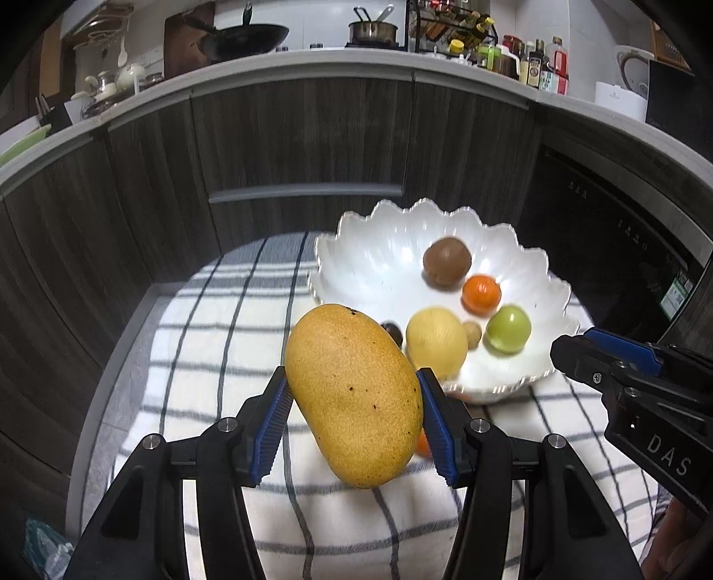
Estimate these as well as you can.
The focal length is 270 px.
Question: How far into the scene is the surface at <205, 332>, counting from the camera?
Answer: About 27.5 cm.

Question: How far into the scene is the surface at <259, 428>, counting from the camera?
Answer: About 7.4 cm.

Question: How far into the scene is the surface at <479, 337>, counting from the camera?
Answer: About 25.2 cm.

Question: How far into the scene is the surface at <506, 417>, counting from the camera?
Answer: About 21.2 cm.

